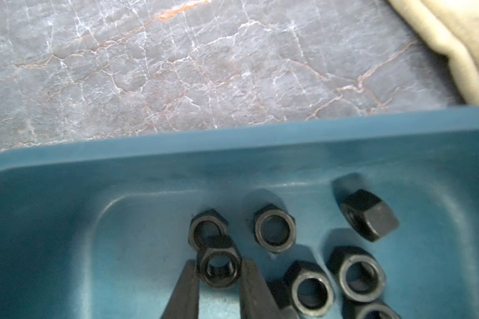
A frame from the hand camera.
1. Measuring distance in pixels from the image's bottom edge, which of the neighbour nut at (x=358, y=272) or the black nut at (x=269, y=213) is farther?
the black nut
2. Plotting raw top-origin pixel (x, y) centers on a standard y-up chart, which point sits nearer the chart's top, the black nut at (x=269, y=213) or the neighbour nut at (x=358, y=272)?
the neighbour nut
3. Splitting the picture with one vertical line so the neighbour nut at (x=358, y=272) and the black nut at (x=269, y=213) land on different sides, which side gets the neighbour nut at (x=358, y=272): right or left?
right
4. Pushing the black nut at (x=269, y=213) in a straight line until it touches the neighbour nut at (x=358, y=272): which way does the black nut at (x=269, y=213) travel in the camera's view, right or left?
right
